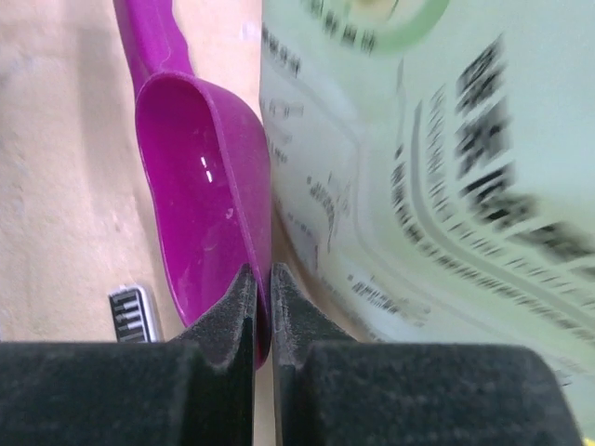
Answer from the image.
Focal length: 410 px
Along the viewing direction, how far away is pixel <127, 266>? In inches, please.
=> The distance between the lens and pixel <127, 266> is 8.1 inches.
Which sits further from the lens, pixel <270, 282> or pixel <306, 236>?
=> From the camera's viewpoint, the farther of pixel <306, 236> and pixel <270, 282> is pixel <306, 236>.
Which of pixel <441, 291> and pixel <557, 412> is the camera farther from?
=> Of pixel <441, 291> and pixel <557, 412>, the more remote from the camera is pixel <441, 291>.
Need depth of pixel <227, 207> from the camera. In inches, please.
=> Looking through the camera, pixel <227, 207> is about 6.9 inches away.
How much distance separates the camera from pixel <64, 196>? In inches, please.
=> Seen from the camera, pixel <64, 196> lies at a depth of 8.1 inches.
Between pixel <557, 412> and pixel <127, 266>, what's the distance? In inches, please.
=> In the real scene, pixel <557, 412> and pixel <127, 266> are separated by 8.1 inches, point to point.
